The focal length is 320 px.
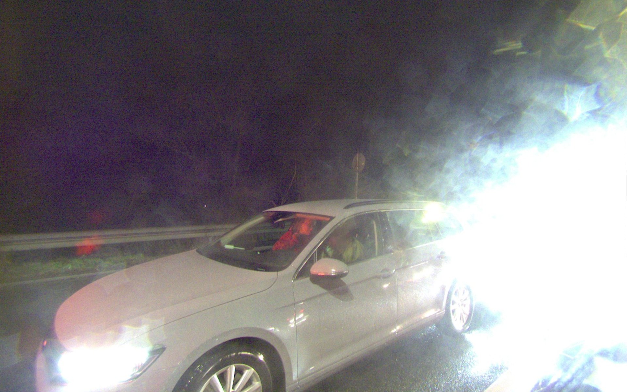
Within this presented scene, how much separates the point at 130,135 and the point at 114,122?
88 cm

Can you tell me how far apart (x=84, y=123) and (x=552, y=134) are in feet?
136

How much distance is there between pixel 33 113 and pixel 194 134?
1476 centimetres

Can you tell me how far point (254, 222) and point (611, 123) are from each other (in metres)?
73.7

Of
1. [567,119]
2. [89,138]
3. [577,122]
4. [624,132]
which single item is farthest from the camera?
[624,132]

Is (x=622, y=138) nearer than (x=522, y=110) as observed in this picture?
No

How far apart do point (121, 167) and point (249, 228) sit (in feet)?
39.6

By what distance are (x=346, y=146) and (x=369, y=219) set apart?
20.9 metres

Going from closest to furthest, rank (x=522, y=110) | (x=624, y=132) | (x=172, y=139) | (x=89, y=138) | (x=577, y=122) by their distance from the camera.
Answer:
(x=89, y=138) → (x=172, y=139) → (x=577, y=122) → (x=522, y=110) → (x=624, y=132)

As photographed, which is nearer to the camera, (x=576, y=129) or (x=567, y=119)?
(x=576, y=129)

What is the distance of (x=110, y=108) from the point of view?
13284mm

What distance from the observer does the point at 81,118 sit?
511 inches

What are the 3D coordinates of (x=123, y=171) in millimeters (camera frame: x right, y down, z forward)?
(-7809, -814, 13634)

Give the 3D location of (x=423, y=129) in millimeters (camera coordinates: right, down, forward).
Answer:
(9047, -4771, 25665)

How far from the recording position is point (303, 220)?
302cm

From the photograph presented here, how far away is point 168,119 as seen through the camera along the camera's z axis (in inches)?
570

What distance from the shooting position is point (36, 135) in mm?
23029

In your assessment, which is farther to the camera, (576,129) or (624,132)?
(624,132)

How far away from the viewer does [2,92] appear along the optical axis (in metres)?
10.7

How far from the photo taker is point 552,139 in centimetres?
3533

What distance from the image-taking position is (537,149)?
36.2m

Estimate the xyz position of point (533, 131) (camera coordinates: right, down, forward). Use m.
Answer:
(25.33, -6.63, 36.57)

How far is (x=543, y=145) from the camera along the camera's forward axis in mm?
35807
